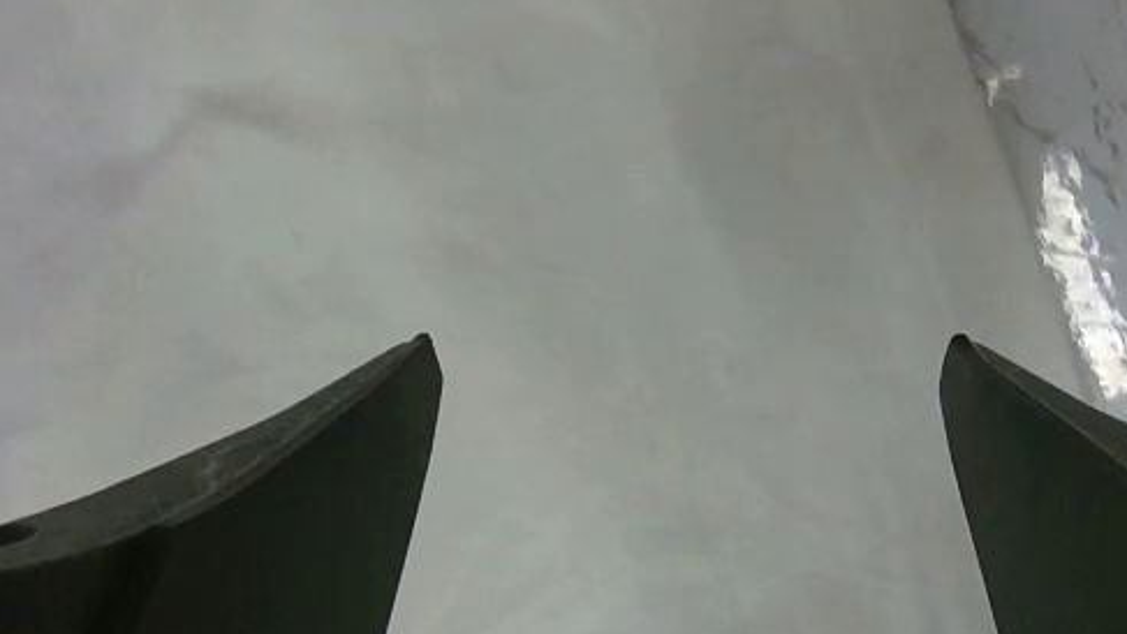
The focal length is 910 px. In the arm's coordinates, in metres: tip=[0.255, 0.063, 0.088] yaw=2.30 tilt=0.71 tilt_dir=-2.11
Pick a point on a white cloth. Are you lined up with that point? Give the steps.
White cloth: at (498, 17)
Going straight down, the gripper lands at: (766, 262)
Error right in the image ≈ -0.068 m
Error up in the image ≈ 0.059 m
Image right, in the arm's axes = (cos(yaw), sin(yaw)) = (cos(2.30), sin(2.30)) = (-0.666, 0.746)
Image up, in the arm's axes = (-sin(yaw), cos(yaw)) = (-0.746, -0.666)
Move = error right × image right + error up × image up = -0.068 × (-0.666, 0.746) + 0.059 × (-0.746, -0.666) = (0.001, -0.090) m
Goal = tip + move = (0.255, 0.063) + (0.001, -0.090) = (0.256, -0.027) m
Length of the move = √(0.001² + (-0.090)²) = 0.090 m
Lined up (within 0.02 m)? 0.090 ≥ 0.02, so no
